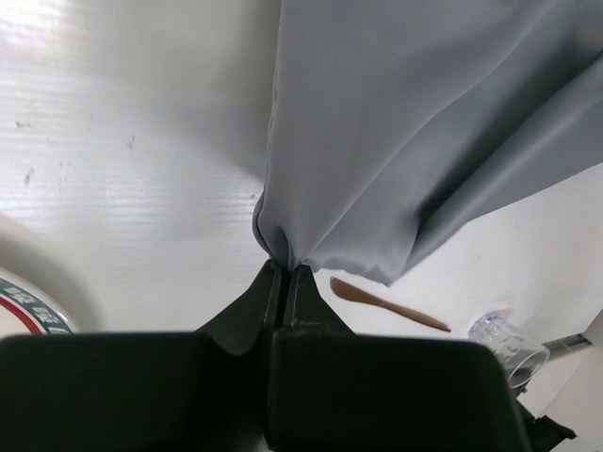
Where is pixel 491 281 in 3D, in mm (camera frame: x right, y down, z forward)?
(222, 60, 430)

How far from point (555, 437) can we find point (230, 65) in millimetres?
624

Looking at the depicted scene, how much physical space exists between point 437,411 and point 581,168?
1.386 ft

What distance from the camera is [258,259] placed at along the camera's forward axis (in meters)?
0.27

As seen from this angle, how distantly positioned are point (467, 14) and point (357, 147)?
0.11m

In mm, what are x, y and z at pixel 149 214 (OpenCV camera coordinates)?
(-89, -9, 217)

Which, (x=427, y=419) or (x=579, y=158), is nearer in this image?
(x=427, y=419)

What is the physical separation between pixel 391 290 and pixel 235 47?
256 millimetres

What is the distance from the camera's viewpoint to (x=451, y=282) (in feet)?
1.29

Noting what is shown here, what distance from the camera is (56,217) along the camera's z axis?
19.6 centimetres

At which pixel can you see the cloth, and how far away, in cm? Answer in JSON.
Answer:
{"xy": [396, 122], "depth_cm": 22.4}

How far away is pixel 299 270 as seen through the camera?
0.13m

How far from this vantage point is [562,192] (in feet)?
1.29

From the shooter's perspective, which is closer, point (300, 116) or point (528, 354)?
point (300, 116)

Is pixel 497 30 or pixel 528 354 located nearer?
pixel 497 30

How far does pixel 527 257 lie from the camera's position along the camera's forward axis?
438 mm

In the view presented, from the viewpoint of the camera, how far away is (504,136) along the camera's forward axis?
28.8 cm

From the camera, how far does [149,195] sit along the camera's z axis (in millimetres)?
211
